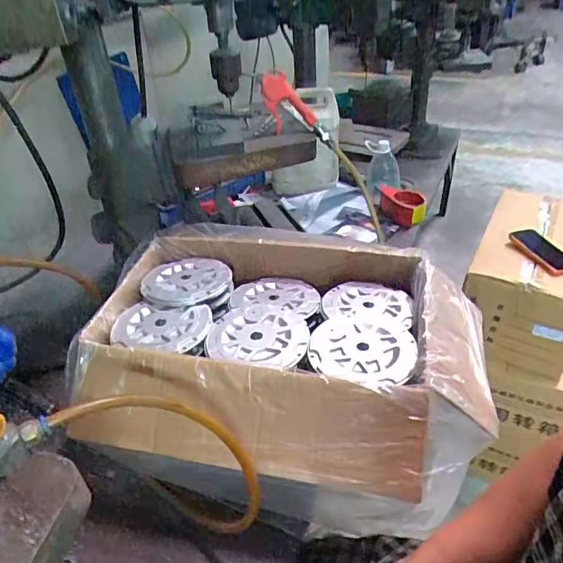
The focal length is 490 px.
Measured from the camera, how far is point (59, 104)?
4.305ft

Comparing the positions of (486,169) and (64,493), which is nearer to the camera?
(64,493)

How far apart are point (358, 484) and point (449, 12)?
1551 millimetres

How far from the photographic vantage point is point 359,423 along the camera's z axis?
1.784 ft

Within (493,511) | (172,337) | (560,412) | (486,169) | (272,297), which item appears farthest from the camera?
(486,169)

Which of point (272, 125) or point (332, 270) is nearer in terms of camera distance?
point (332, 270)

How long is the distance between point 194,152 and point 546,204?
854mm

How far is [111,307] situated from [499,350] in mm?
843

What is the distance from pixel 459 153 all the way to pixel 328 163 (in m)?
1.452

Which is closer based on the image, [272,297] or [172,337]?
[172,337]

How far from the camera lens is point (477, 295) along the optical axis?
1030mm

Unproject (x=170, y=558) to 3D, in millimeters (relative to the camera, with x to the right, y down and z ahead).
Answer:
(-139, 348, 613)

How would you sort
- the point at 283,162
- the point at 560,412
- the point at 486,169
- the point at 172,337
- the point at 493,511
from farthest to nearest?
the point at 486,169, the point at 560,412, the point at 283,162, the point at 172,337, the point at 493,511

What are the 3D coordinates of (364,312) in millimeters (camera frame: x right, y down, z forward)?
(117, 43, 690)

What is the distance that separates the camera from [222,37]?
846 millimetres

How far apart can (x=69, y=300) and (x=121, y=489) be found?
52.9cm

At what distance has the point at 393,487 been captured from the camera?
529mm

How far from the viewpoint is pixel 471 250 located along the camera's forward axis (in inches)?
85.24

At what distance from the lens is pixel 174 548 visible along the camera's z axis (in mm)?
623

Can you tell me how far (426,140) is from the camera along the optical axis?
2000 mm

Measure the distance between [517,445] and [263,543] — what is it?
78.2 centimetres

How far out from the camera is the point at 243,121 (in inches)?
36.99

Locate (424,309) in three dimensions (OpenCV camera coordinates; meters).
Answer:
(0.184, 0.036, 0.631)
